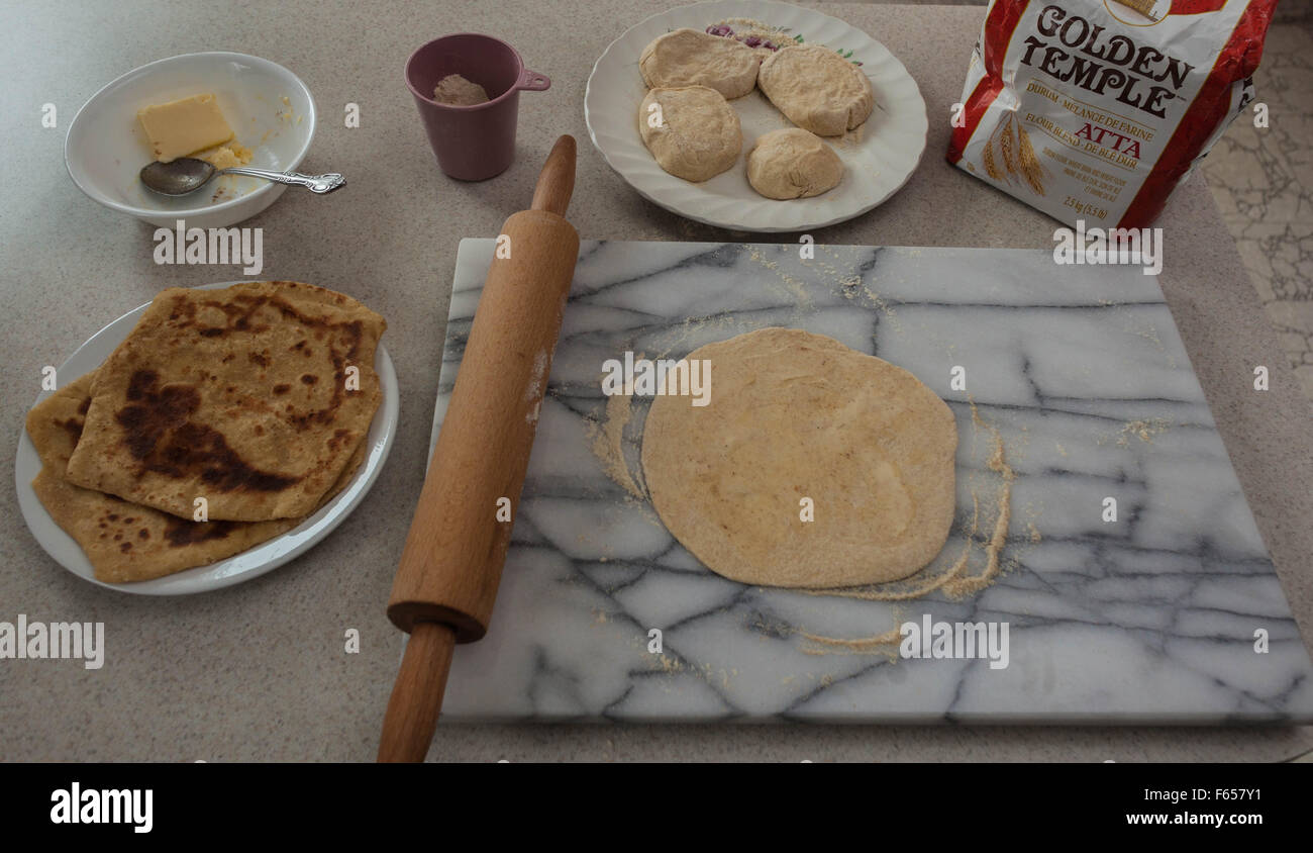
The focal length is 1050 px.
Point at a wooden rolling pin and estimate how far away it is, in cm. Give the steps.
Position in the image: (478, 458)
Opposite edges: (399, 757), (568, 136)
Apparent size = sqrt((568 - 399)**2 + (757 - 136)**2) = 644 px
True size ~ 34.6 cm
Distance = focal length * true size / apparent size = 1050 * 34.6 / 644 = 56.4 cm
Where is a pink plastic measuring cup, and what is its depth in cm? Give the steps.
Position in the image: (478, 122)
Opposite edges: (464, 33), (480, 179)
Apparent size = sqrt((480 - 464)**2 + (179 - 33)**2) = 147 px
True size ~ 10.1 cm
Distance = focal length * true size / apparent size = 1050 * 10.1 / 147 = 72.1 cm
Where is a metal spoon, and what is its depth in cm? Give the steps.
Position in the image: (204, 173)
Opposite edges: (140, 175), (345, 180)
Apparent size = sqrt((345 - 140)**2 + (180 - 175)**2) = 205 px
True size ~ 14.0 cm
Distance = focal length * true size / apparent size = 1050 * 14.0 / 205 = 71.7 cm
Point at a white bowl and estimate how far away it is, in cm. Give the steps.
Position in the image: (237, 99)
Opposite edges: (65, 162), (314, 109)
Apparent size = sqrt((314 - 65)**2 + (162 - 109)**2) = 255 px
True size ~ 17.8 cm
Distance = focal length * true size / apparent size = 1050 * 17.8 / 255 = 73.3 cm
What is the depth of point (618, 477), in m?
0.611
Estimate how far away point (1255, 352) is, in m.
0.702
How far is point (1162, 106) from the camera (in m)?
0.647
